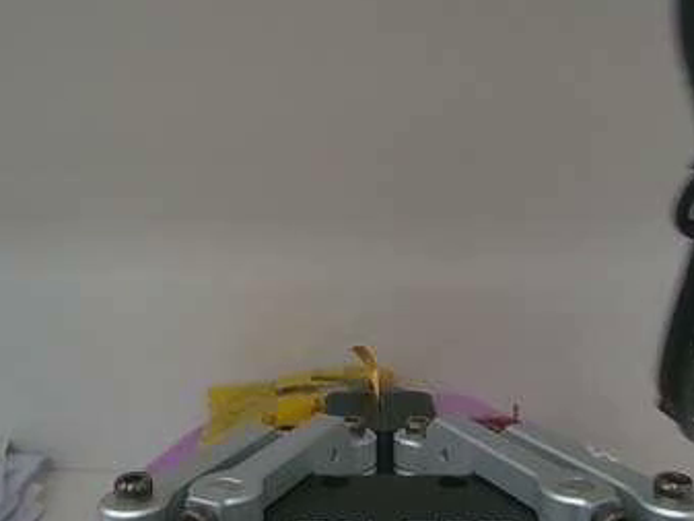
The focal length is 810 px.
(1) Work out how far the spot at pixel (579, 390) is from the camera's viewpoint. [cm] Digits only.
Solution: 45
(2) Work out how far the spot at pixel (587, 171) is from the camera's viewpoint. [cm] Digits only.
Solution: 41
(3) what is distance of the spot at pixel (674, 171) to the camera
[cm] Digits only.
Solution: 41
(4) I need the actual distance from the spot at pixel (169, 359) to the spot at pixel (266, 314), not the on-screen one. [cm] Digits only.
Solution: 6
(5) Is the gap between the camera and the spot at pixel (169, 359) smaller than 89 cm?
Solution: Yes.
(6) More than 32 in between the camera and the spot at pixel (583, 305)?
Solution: No.
